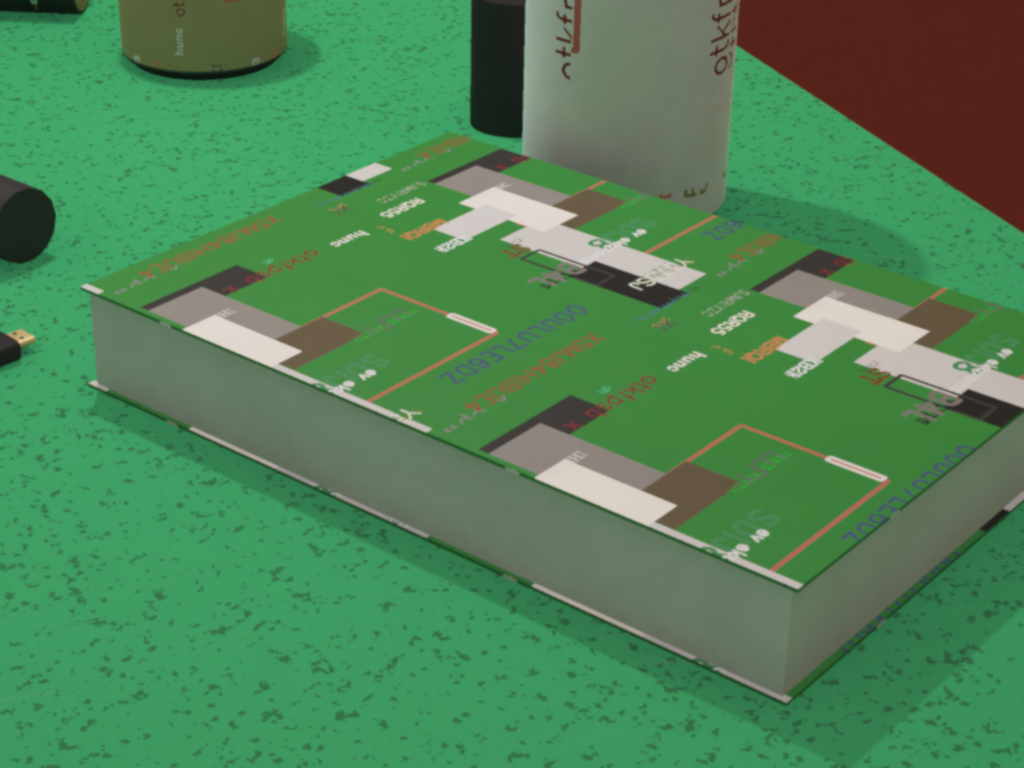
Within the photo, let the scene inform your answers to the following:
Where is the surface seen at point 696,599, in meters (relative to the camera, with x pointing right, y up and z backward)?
(0.042, -0.049, -0.478)

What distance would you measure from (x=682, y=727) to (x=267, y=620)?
0.337ft

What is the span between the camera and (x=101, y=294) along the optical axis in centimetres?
57.9

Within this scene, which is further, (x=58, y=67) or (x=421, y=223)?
(x=58, y=67)

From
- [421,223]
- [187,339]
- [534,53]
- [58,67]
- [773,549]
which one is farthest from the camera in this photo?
[58,67]

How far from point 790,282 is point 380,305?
0.382ft

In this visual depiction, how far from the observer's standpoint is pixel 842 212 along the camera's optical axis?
0.719 m

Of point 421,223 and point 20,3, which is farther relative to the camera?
point 20,3

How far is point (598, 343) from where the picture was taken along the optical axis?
0.558 metres

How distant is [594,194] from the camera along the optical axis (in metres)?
0.648

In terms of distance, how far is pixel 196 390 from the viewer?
569mm

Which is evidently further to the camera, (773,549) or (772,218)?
(772,218)

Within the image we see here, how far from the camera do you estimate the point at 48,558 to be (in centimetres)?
51.8

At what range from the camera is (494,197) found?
0.644 meters

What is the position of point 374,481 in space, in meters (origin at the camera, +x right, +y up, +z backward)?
(-0.035, -0.025, -0.535)

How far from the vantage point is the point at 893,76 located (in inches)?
123.12

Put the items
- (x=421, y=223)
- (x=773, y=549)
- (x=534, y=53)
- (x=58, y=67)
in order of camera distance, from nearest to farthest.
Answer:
(x=773, y=549) → (x=421, y=223) → (x=534, y=53) → (x=58, y=67)

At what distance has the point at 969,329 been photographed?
1.869 feet

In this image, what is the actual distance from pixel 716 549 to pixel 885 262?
0.240 m

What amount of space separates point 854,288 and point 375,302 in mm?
135

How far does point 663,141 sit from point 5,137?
0.251 metres

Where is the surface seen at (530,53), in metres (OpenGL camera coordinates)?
(0.006, 0.108, -0.684)

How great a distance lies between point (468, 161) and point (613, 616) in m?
0.217
